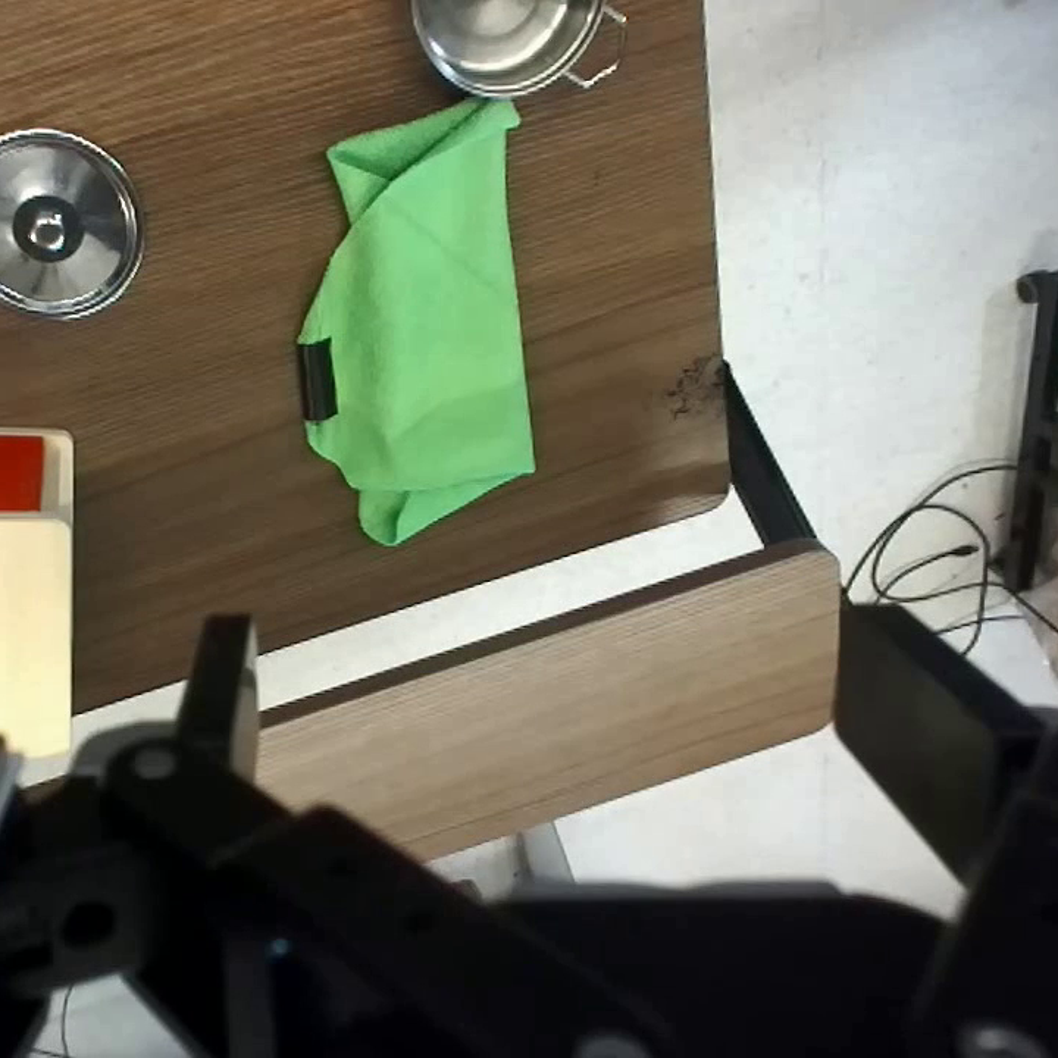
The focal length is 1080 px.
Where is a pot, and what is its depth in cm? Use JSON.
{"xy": [510, 65], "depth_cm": 55.9}
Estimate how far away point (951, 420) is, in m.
1.569
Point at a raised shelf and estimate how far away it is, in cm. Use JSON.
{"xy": [545, 704], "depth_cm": 61.1}
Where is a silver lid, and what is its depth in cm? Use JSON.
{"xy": [47, 227], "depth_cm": 56.5}
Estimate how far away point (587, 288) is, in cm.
63.1
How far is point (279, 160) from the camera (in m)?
0.566
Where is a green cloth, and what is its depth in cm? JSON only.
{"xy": [435, 325], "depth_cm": 61.0}
